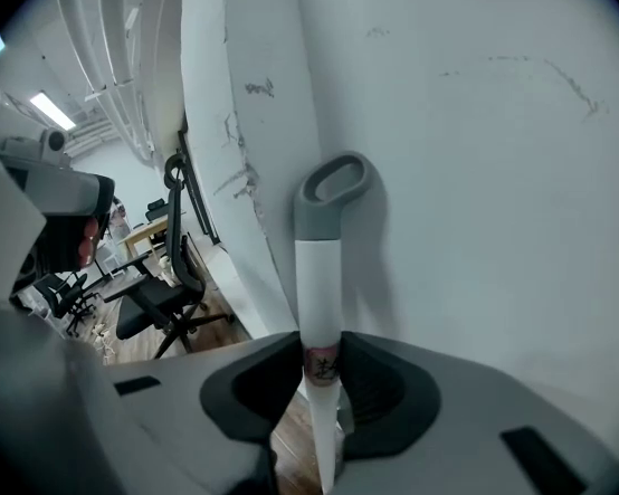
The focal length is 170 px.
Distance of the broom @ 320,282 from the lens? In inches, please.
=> ~3.4 inches
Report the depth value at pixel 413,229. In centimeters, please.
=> ~6.7 centimeters
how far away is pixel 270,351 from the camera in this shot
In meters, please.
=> ~0.078 meters
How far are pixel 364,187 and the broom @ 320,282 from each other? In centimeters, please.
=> ~5.3 centimeters
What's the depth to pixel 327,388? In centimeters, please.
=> ~9.8 centimeters
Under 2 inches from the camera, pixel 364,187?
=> no
